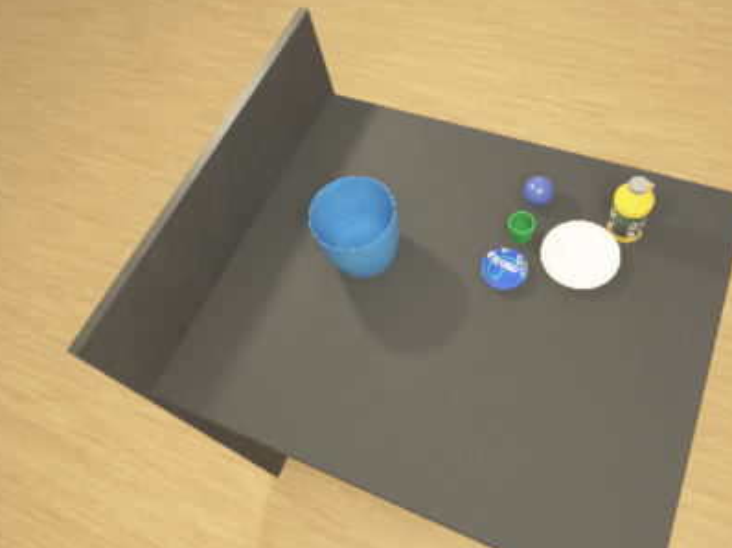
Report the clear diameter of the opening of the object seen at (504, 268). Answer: 7cm
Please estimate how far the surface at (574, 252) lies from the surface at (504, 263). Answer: 13cm
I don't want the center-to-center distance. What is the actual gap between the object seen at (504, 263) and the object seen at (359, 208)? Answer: 16cm
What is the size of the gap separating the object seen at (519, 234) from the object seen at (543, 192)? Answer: 4cm
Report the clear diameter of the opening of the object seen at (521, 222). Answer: 4cm
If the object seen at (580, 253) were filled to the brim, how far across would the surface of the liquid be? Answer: 13cm
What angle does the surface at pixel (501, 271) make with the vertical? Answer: 89°
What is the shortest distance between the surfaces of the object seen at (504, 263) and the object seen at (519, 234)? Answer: 2cm
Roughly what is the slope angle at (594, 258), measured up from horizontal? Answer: 1°
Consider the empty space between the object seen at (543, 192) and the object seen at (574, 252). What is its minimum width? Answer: 5cm
